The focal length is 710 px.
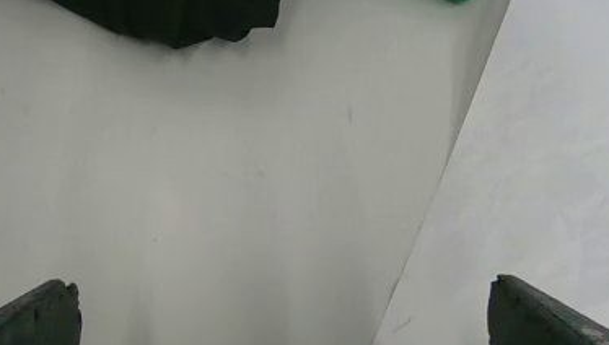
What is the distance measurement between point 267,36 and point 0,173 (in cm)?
9.9

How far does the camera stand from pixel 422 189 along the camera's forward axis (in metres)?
0.221

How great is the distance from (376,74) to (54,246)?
11.9 centimetres

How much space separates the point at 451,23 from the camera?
0.839ft

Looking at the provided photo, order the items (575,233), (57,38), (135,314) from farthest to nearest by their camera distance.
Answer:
(57,38), (575,233), (135,314)

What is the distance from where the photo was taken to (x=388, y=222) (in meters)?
0.214

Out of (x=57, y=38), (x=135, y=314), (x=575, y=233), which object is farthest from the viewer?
(x=57, y=38)

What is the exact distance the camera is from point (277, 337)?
0.194 metres

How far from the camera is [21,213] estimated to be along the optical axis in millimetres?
208

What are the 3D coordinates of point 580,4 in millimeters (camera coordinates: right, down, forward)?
(100, -61, 261)

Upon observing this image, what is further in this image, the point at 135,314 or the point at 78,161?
the point at 78,161

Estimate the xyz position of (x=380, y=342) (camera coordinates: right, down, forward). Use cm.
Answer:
(2.1, 4.8, 19.5)

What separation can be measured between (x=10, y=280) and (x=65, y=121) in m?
0.056

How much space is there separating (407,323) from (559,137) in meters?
0.083

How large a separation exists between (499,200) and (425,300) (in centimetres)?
4.2

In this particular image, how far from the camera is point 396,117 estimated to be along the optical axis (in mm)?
234

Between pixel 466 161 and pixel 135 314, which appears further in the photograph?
pixel 466 161

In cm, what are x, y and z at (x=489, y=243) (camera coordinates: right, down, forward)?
(5.6, 2.2, 21.2)

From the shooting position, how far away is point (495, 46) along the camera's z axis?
0.247m

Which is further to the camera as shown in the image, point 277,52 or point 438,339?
point 277,52

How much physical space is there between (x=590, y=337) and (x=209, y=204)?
5.16 inches

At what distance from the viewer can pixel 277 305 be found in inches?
7.84

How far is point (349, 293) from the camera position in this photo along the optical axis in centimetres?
20.2
